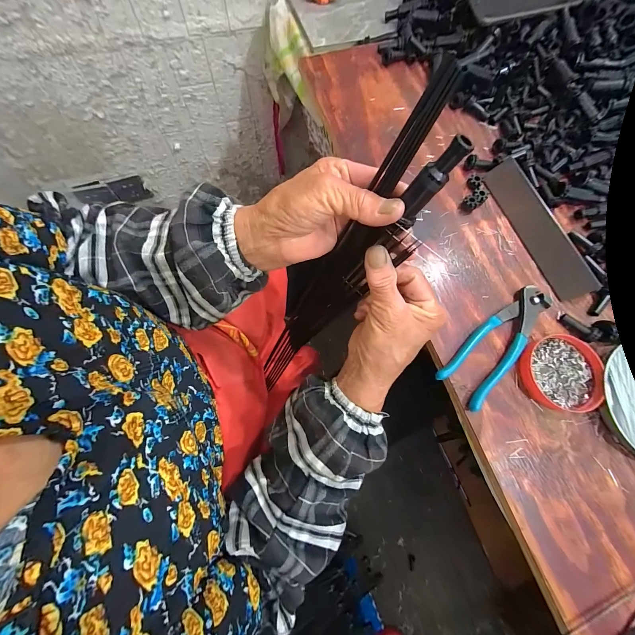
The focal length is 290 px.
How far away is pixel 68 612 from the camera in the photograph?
12.2 cm

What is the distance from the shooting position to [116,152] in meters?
0.71

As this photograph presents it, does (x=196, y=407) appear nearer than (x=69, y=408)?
No

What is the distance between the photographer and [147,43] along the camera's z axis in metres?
0.54

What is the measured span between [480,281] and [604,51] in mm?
418

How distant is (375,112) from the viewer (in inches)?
16.30

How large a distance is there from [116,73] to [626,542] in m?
1.03

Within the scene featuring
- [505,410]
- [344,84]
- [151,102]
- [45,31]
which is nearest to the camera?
[505,410]

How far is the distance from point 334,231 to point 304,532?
0.26 metres

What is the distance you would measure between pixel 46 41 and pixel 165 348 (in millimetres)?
653

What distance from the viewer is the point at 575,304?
342 millimetres

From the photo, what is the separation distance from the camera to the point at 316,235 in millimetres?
238

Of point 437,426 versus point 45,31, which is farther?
point 437,426

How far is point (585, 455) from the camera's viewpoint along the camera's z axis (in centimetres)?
29.3

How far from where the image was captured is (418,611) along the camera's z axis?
2.870 feet

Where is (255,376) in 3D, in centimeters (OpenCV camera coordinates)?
(-9.6, 9.0, 43.8)

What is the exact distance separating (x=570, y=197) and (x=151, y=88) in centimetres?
80.2

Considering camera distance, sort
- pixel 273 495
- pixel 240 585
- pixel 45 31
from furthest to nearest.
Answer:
pixel 45 31 → pixel 273 495 → pixel 240 585

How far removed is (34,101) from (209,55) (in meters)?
0.36

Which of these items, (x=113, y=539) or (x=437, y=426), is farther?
(x=437, y=426)

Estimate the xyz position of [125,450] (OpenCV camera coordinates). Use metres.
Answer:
(-0.116, 0.080, 0.172)

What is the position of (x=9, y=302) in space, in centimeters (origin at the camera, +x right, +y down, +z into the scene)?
(-17.2, -0.8, 15.9)

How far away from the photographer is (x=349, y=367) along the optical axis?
26.4 centimetres
